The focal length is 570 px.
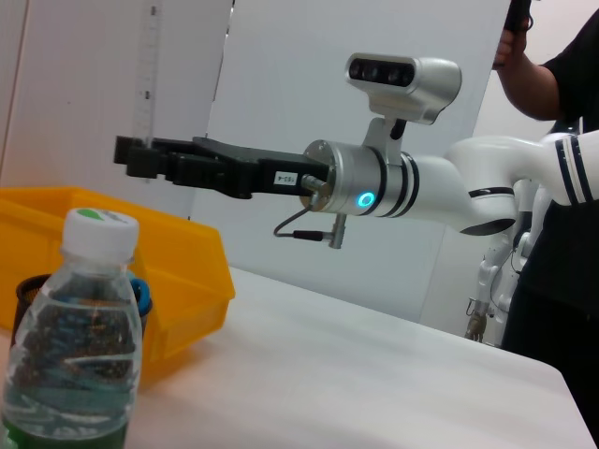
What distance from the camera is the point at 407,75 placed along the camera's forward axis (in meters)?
0.414

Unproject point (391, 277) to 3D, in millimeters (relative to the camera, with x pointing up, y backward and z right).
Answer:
(-79, -882, 152)

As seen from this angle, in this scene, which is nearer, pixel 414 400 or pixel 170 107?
pixel 414 400

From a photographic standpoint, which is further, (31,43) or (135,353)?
(31,43)

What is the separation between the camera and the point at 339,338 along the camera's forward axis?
0.706m

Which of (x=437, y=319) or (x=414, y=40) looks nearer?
(x=414, y=40)

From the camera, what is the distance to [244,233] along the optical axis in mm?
933

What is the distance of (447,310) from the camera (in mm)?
2584

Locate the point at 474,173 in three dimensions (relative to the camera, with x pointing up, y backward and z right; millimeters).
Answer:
(47, -514, 162)

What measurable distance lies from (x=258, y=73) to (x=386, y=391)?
534 mm

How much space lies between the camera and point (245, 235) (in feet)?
3.061

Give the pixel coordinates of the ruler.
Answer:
[151, 76]

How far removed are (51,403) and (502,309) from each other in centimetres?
186.9

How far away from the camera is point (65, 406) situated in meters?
0.251

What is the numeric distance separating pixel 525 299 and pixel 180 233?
77.3cm

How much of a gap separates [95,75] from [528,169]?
1.514 ft

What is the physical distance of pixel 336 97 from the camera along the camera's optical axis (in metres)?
0.870

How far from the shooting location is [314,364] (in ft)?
1.997
